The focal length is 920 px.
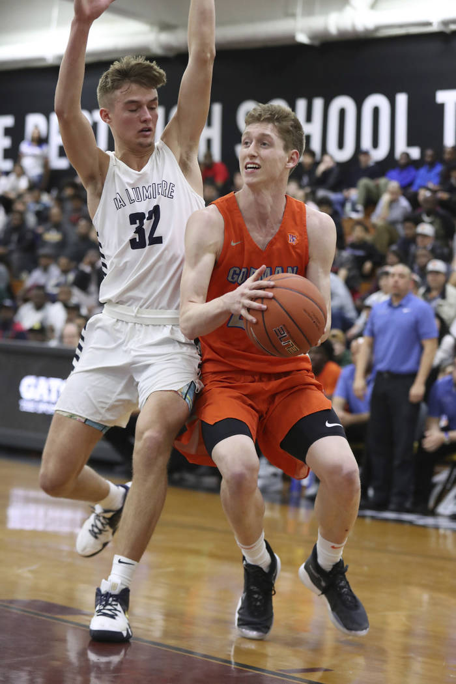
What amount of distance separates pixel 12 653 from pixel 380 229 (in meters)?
10.5

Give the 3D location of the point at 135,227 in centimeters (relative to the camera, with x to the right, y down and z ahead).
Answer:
(-39, -48, 389)

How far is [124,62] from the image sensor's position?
3951 mm

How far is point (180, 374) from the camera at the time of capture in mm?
3689

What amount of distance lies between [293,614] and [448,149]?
425 inches

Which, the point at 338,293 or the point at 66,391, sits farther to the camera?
the point at 338,293

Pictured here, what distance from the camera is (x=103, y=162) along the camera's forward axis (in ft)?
13.1

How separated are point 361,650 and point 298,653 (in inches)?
10.8

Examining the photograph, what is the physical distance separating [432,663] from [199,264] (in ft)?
5.66

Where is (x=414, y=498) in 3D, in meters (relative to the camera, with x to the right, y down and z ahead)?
(1.55, 1.30, 7.65)

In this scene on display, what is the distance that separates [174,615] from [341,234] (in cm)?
966

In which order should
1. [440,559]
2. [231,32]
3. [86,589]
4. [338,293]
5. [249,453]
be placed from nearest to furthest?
[249,453] → [86,589] → [440,559] → [338,293] → [231,32]

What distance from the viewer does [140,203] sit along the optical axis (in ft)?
12.8

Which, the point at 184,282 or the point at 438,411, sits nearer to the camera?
the point at 184,282

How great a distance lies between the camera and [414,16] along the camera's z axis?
1545 centimetres

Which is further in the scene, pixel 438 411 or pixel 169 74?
pixel 169 74

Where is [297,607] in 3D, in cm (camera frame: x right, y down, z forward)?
(32, 122, 424)

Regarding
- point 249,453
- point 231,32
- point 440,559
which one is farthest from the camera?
point 231,32

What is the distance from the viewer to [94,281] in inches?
536

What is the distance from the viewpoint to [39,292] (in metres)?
12.7

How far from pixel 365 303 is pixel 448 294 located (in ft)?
3.07

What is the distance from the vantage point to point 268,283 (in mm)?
3326

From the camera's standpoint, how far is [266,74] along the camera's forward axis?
17547mm
